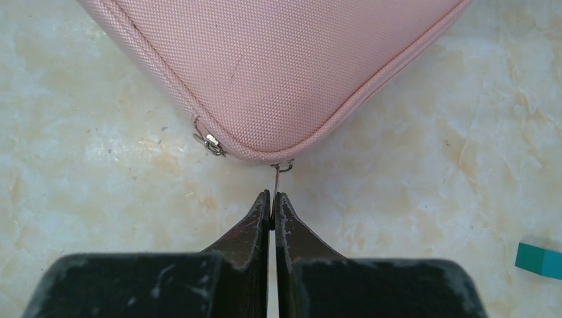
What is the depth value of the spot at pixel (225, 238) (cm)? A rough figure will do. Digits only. 9
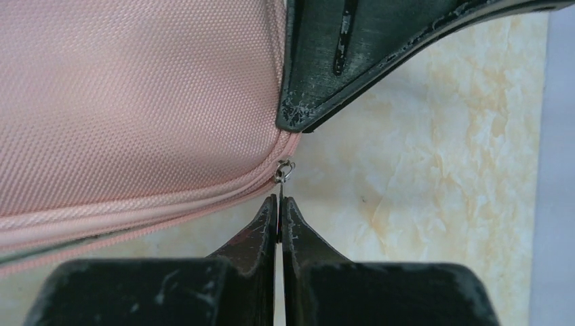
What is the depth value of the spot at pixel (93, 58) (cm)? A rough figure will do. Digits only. 12
